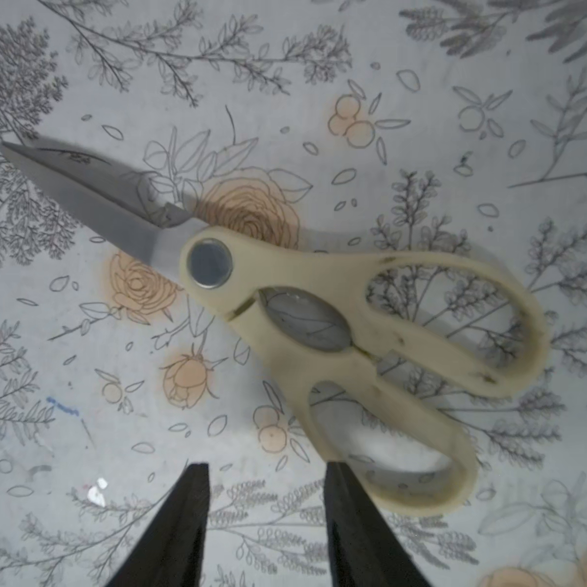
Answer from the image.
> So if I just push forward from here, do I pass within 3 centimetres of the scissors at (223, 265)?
no
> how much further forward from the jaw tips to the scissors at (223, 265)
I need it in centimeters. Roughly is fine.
4 centimetres.
